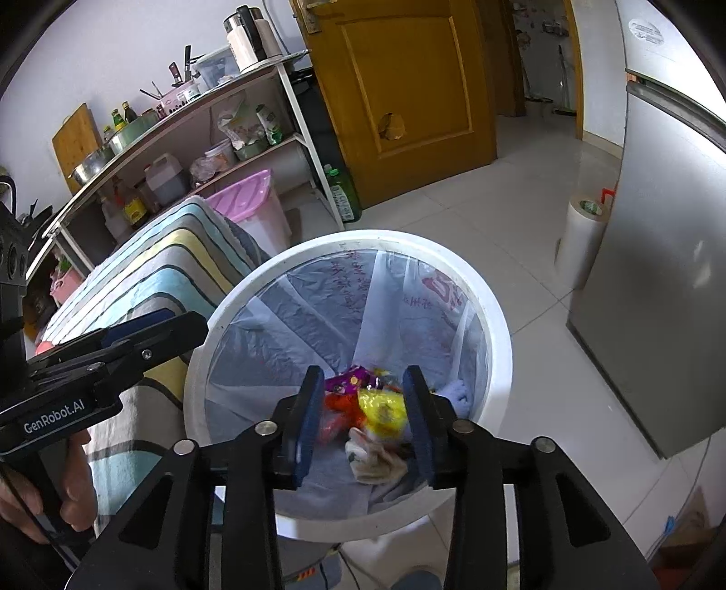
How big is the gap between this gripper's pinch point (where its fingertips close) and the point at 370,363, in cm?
20.8

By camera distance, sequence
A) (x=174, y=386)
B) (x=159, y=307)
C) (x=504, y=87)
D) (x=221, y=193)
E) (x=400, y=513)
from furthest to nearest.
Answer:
(x=504, y=87), (x=221, y=193), (x=159, y=307), (x=174, y=386), (x=400, y=513)

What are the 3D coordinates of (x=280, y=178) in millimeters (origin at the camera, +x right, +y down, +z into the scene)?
(-395, -620, 1226)

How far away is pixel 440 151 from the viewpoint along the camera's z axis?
1.111m

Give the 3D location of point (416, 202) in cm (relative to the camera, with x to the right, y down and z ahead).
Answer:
(23.9, -44.2, 112.9)

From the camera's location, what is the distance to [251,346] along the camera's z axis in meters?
0.259

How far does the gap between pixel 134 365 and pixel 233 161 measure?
119.2cm

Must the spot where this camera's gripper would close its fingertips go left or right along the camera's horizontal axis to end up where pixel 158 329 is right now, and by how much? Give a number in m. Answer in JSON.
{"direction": "left", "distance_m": 0.100}

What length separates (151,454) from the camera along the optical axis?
11.9cm

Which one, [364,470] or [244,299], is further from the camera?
[244,299]

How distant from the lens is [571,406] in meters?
0.473

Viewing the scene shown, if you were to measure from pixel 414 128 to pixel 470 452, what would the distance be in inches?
48.82

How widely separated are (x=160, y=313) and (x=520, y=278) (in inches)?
33.67

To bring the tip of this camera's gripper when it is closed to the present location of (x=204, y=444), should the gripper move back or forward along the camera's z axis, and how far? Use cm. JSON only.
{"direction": "forward", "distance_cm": 2.6}

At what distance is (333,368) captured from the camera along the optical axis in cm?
34.9

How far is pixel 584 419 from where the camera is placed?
441mm

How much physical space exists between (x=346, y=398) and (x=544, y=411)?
488mm

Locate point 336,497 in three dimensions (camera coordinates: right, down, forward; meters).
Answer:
(-0.018, 0.137, 0.166)

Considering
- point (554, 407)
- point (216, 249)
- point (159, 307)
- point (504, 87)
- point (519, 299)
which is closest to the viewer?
point (159, 307)

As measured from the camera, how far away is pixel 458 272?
0.191 meters

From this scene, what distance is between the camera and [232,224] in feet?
1.699

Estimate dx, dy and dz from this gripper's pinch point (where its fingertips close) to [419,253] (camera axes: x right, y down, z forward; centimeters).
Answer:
(4.7, -7.9, 9.3)

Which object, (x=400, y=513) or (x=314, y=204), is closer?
(x=400, y=513)

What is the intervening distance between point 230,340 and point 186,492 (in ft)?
0.676

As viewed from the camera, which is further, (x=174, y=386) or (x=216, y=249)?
(x=216, y=249)

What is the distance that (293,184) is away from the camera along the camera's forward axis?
1.290 m

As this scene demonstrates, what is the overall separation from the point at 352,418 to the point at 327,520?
0.564 ft
